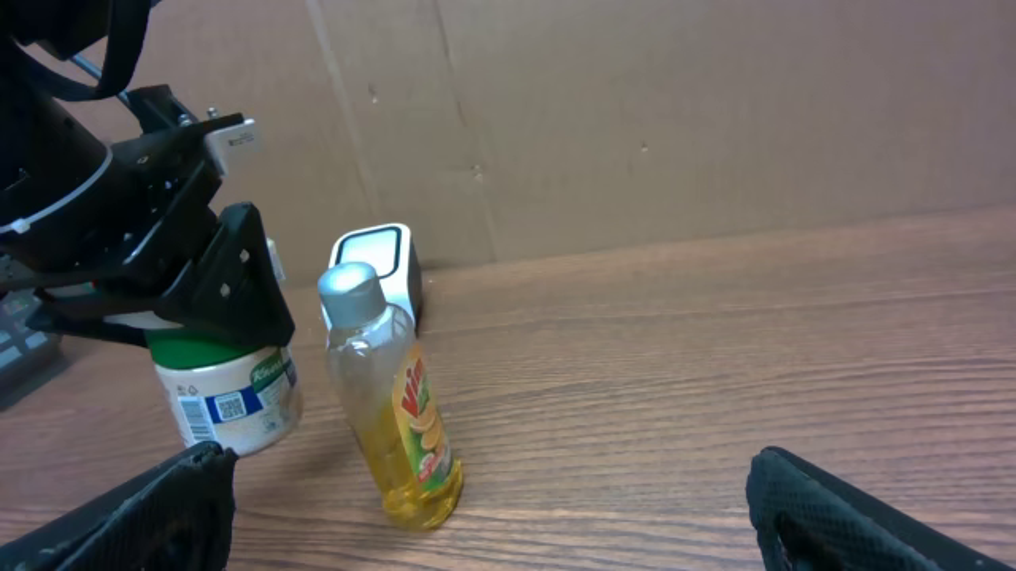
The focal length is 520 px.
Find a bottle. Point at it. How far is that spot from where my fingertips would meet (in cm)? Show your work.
Where the fingertips would meet: pixel (502, 472), depth ≈ 9.5 cm
Bottle: pixel (375, 359), depth ≈ 26.3 cm
Ahead = object depth - fingertip depth = 26.3 - 9.5 = 16.8 cm
Right of the fingertips ≈ -6.5 cm
Down from the fingertips ≈ 0.4 cm
Straight-line distance = √(ahead² + right² + down²) = √(16.8² + (-6.5)² + 0.4²) = 18.0 cm
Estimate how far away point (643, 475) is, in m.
0.314
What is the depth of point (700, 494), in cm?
29.4
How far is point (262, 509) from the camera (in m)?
0.352
